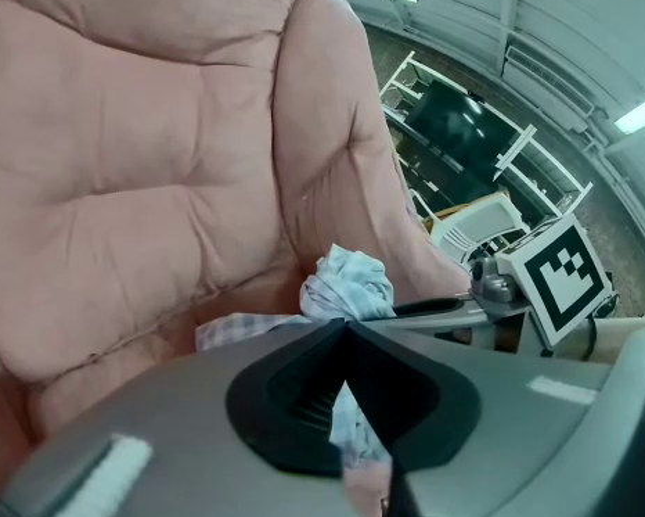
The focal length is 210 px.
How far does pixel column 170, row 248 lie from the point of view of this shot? 0.210 m.
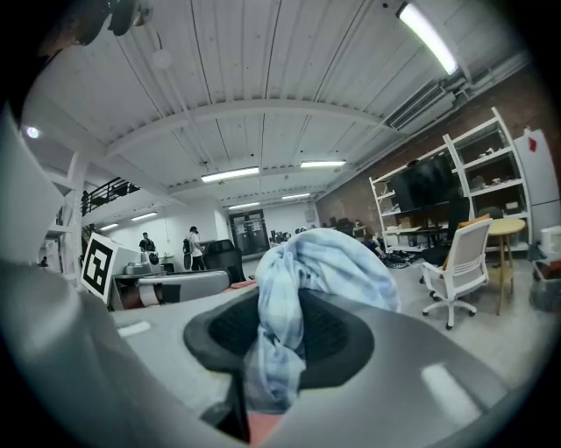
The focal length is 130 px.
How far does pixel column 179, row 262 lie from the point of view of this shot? 3.741 m.
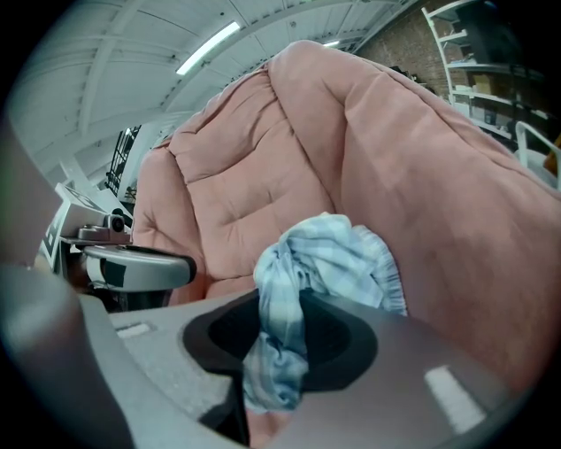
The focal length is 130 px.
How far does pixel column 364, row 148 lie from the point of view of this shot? 0.120 m.
